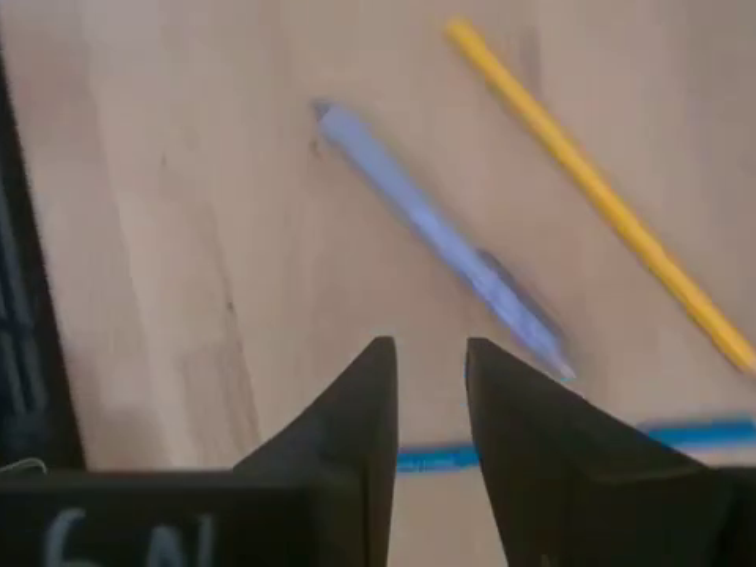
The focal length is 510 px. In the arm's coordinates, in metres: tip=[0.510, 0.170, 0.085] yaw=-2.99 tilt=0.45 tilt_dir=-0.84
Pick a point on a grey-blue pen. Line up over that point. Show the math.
Grey-blue pen: pixel (476, 266)
Spot straight below the gripper: (472, 337)
Error right in the picture ≈ 0.001 m
Error up in the picture ≈ 0.027 m
Picture right, in the arm's axes = (cos(yaw), sin(yaw)) = (cos(-2.99), sin(-2.99)) = (-0.989, -0.151)
Picture up, in the arm's axes = (-sin(yaw), cos(yaw)) = (0.151, -0.989)
Move = error right * picture right + error up * picture up = 0.001 * (-0.989, -0.151) + 0.027 * (0.151, -0.989) = (0.003, -0.027) m
Goal = tip + move = (0.510, 0.170) + (0.003, -0.027) = (0.513, 0.143) m
Distance to move = sqrt(0.003^2 + (-0.027)^2) = 0.027 m
Lined up before the move (within 0.02 m)? 0.027 >= 0.02, so no
